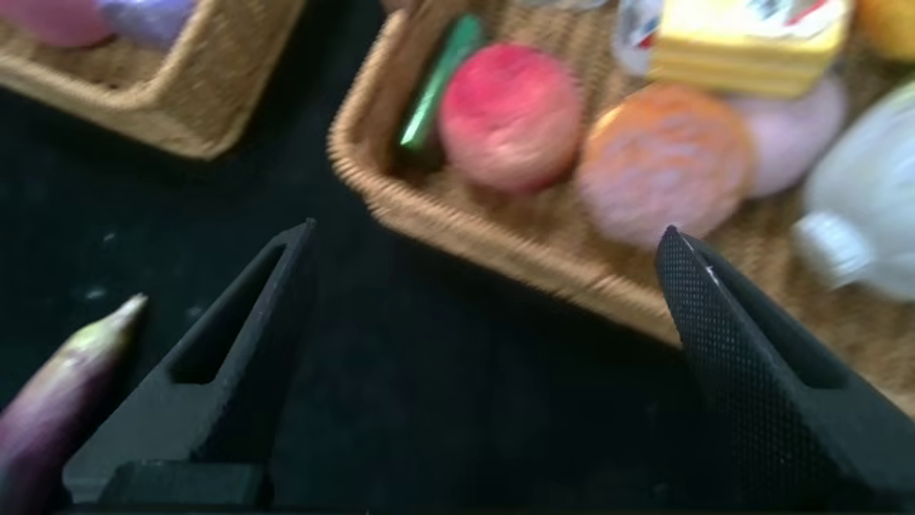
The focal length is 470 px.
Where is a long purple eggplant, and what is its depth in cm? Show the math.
Pixel: (43, 419)
Opposite edges: (27, 382), (89, 413)
Apparent size = sqrt((89 - 27)**2 + (413 - 382)**2) = 69 px
Real size ~ 3.5 cm
Distance from the camera = focal length * real size / apparent size = 470 * 3.5 / 69 = 23.8 cm
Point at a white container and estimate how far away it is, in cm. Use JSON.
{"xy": [855, 228], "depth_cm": 19.6}
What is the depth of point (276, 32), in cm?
28.8
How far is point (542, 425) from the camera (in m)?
0.245
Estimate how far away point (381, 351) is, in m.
0.260
